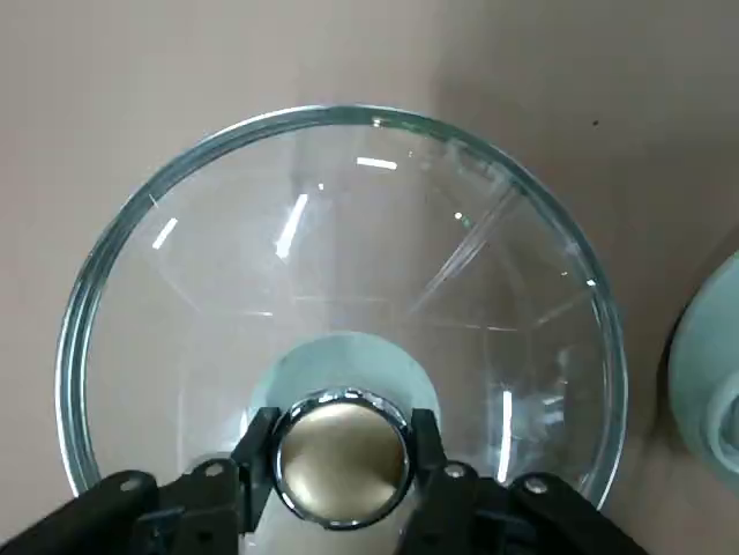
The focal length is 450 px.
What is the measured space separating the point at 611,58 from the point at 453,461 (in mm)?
307

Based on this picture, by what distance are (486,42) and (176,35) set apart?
0.716 ft

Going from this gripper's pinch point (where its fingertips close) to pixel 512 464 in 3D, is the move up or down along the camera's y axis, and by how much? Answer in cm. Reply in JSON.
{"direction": "down", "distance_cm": 4.2}

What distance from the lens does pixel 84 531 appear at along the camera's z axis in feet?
0.283

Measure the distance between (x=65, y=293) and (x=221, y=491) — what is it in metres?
0.372

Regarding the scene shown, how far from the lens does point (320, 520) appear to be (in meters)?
0.129

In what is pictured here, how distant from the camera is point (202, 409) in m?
0.300

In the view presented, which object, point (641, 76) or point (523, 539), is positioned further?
point (641, 76)

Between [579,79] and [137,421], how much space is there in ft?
1.271

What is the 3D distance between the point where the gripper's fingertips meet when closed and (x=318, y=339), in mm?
33

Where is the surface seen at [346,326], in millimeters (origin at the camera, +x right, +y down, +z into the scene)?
(-17, 29, 307)

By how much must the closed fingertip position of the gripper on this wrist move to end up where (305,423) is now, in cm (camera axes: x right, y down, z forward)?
(-1.1, -1.0, -2.7)

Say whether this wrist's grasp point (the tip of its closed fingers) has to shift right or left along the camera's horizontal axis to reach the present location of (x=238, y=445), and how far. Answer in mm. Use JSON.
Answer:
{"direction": "left", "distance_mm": 28}

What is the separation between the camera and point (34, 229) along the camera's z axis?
37.0cm

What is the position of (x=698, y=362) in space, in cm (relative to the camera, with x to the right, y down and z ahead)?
(21.3, 5.1, 29.0)

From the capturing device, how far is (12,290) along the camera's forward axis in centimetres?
38.9

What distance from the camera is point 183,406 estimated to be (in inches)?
12.14

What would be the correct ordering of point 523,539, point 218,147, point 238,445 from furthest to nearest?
point 218,147 → point 238,445 → point 523,539

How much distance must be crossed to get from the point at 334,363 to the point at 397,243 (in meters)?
0.160

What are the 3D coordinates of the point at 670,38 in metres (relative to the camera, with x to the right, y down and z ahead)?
(0.197, -0.162, 0.293)

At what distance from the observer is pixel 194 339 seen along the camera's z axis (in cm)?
28.2

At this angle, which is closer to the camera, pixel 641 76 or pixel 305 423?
pixel 305 423

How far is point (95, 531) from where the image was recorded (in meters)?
0.088

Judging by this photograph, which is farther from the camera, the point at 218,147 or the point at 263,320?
the point at 263,320

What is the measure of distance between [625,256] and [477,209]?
0.150 m

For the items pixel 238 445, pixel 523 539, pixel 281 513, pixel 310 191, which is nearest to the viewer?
pixel 523 539

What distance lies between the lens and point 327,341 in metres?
0.156
